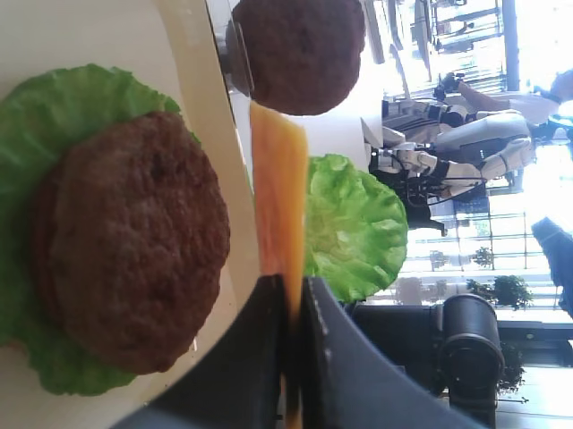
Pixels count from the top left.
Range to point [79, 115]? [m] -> 0.152 m from the camera.
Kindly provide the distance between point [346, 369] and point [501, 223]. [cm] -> I get 465.8 cm.
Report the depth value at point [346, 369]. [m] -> The depth is 0.074 m.
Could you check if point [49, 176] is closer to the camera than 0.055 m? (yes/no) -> no
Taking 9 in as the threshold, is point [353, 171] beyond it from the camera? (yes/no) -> yes
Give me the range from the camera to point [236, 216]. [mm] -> That's 265 mm.
